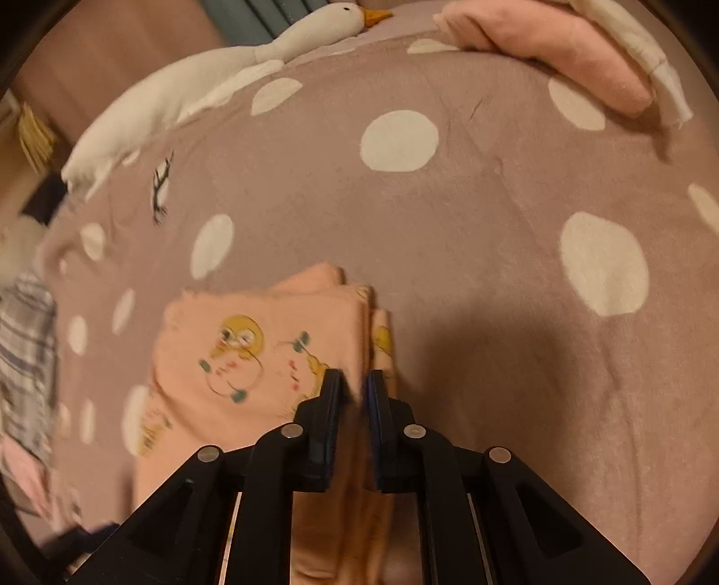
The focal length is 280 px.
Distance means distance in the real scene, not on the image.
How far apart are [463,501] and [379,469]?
23mm

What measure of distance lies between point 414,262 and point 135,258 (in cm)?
38.0

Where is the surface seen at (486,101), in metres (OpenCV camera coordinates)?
(0.108, -0.174, 0.167)

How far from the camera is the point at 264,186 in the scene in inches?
8.87

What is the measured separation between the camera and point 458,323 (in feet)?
0.421

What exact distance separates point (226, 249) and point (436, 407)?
0.212 m

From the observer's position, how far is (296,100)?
0.226 metres

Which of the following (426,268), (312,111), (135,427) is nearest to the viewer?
(426,268)

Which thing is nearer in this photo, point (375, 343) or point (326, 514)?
point (326, 514)

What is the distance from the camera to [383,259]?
16.2cm

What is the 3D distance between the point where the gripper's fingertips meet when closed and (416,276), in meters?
0.065

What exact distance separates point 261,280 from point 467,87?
241 mm

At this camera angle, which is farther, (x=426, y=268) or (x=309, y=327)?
(x=426, y=268)

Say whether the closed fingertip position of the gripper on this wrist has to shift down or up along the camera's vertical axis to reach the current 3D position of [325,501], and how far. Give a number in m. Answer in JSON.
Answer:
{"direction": "down", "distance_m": 0.035}

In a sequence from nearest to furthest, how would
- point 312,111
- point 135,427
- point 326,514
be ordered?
point 326,514, point 135,427, point 312,111

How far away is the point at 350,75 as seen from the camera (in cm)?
21.7

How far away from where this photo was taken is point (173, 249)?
10.34 inches

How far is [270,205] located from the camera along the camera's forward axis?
0.718 ft

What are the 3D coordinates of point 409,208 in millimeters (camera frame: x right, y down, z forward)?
(33, -65, 171)

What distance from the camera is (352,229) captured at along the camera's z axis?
0.180 metres

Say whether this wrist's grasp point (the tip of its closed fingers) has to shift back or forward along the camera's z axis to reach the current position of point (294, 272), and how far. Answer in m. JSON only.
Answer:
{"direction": "forward", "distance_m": 0.054}

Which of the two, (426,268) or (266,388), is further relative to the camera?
(426,268)

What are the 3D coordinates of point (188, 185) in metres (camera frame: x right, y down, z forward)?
(-0.204, -0.147, 0.262)

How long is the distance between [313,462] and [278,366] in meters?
0.066

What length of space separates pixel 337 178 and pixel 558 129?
0.195 m

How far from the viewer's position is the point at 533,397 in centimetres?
10.1

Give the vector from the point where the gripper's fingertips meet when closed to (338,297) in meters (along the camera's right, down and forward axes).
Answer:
(-0.011, -0.041, 0.001)
